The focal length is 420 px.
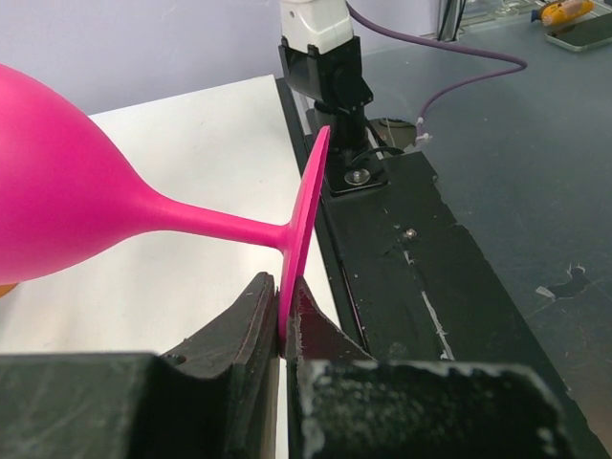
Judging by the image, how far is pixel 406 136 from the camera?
0.55m

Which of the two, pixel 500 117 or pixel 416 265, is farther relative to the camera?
pixel 500 117

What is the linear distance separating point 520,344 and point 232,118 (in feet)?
1.67

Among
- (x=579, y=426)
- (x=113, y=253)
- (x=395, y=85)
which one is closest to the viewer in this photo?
(x=579, y=426)

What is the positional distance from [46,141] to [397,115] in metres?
0.53

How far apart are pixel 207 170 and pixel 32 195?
455mm

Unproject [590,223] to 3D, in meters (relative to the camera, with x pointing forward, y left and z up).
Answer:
(0.414, -0.282, 0.006)

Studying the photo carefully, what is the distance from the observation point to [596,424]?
0.941 feet

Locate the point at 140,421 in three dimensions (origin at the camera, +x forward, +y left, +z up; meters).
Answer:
(0.033, 0.013, -0.015)

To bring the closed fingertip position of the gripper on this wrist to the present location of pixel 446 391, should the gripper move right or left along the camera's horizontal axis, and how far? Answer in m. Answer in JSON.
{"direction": "right", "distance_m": 0.019}

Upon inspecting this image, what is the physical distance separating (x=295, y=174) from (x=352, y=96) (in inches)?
4.96

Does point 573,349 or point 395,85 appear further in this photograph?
point 395,85

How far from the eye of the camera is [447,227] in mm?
430

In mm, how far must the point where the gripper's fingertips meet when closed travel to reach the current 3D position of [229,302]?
268

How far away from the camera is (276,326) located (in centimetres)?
10.8

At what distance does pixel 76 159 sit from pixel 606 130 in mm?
592

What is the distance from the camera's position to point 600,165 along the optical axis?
1.540 feet

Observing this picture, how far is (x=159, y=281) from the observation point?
43.5 centimetres

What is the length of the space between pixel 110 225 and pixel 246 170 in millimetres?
427

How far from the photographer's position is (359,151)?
522 millimetres

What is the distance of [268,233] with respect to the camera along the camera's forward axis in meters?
0.14

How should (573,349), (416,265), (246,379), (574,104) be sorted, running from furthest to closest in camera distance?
(574,104)
(416,265)
(573,349)
(246,379)

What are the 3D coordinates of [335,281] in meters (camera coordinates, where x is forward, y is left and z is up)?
(0.406, -0.028, -0.051)

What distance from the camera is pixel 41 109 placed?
4.81 inches

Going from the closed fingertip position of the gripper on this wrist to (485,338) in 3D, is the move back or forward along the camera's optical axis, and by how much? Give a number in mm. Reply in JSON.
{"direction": "forward", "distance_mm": 191}

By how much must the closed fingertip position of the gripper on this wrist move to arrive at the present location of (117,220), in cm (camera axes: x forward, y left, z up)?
(-1.7, 5.3, 2.1)
